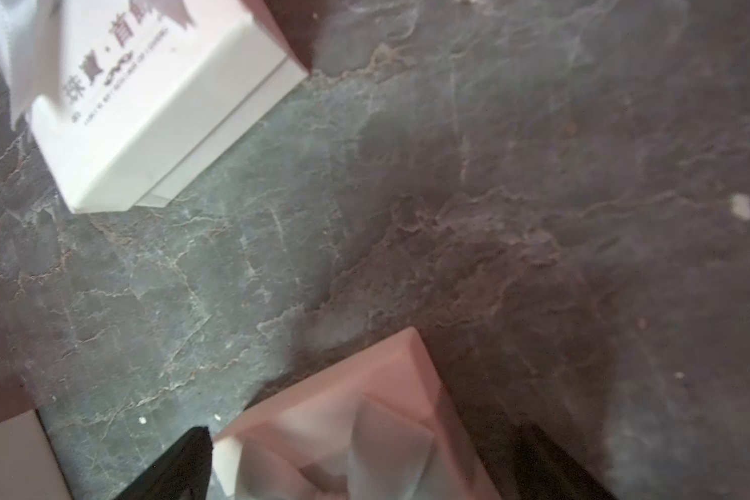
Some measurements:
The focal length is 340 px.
> From the tips of the fingers, how far is it to the bowed lid located at (323, 420), in mm? No need to be exact. Reply in plain English.
Looks like 14 mm.
